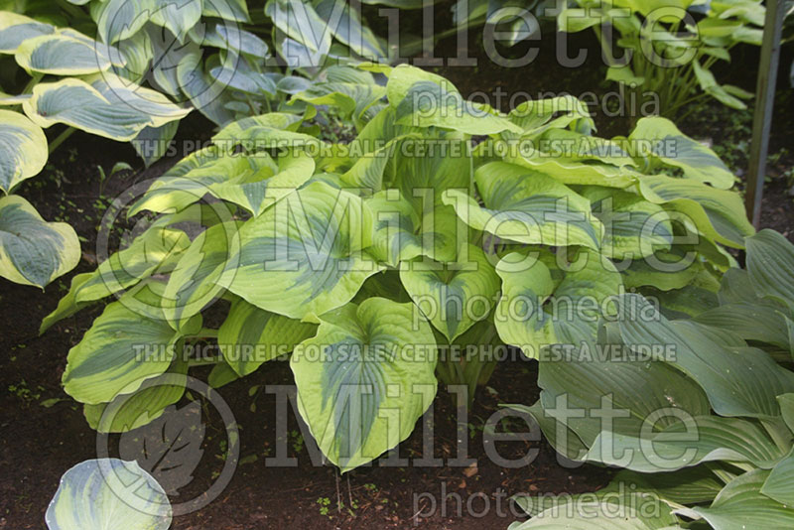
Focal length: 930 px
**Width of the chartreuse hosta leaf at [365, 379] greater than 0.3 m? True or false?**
False

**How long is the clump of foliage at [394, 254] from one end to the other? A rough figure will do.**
0.99 m

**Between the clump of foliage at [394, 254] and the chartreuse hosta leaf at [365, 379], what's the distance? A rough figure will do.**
0.17 m

